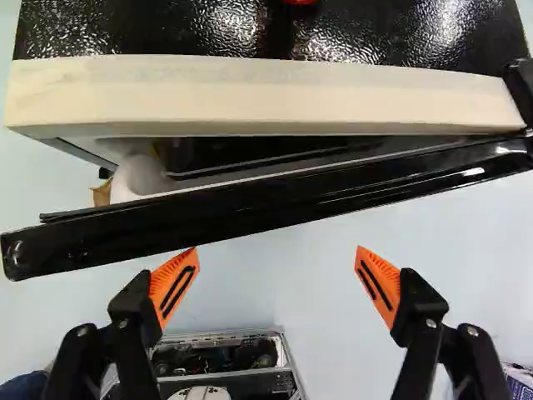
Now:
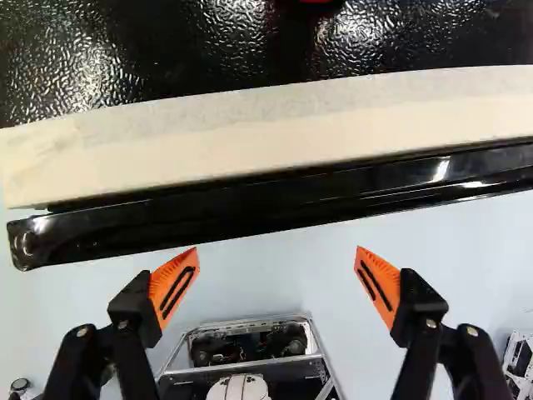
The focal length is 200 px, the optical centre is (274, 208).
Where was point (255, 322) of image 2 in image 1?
[223, 335]
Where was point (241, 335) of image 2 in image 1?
[208, 348]
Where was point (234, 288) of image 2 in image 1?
[205, 297]
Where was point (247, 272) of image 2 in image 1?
[221, 281]
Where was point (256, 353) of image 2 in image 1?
[222, 368]
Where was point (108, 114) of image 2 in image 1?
[115, 60]
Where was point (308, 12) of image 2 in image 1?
[291, 13]
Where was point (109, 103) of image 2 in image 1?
[118, 52]
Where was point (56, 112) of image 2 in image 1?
[69, 53]
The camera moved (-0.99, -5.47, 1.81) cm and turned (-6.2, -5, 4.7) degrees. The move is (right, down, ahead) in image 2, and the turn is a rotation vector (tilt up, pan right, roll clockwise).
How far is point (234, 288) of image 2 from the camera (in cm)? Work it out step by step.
Same point in image 1: (205, 297)
Lens distortion: small
With the camera's turn undone = (205, 297) rotated by (6.2, 5, -4.7) degrees = (233, 275)
Disparity in y = 275 − 288 = -13 px
Pixels from centre = 275 − 208 = 67 px
Depth = (focal length × move down − pixels from centre × move ahead) ÷ disparity = (200 × (-5.47) − 67 × 1.81) ÷ (-13) = (-1094 − 121.27) ÷ (-13) = -1215.27 ÷ (-13) = 93.5 cm
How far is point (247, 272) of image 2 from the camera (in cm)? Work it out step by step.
Same point in image 1: (221, 281)
Lens distortion: small
With the camera's turn undone = (221, 281) rotated by (6.2, 5, -4.7) degrees = (246, 259)
Disparity in y = 259 − 272 = -13 px
Pixels from centre = 259 − 208 = 51 px
Depth = (focal length × move down − pixels from centre × move ahead) ÷ disparity = (200 × (-5.47) − 51 × 1.81) ÷ (-13) = (-1094 − 92.31) ÷ (-13) = -1186.31 ÷ (-13) = 91.3 cm
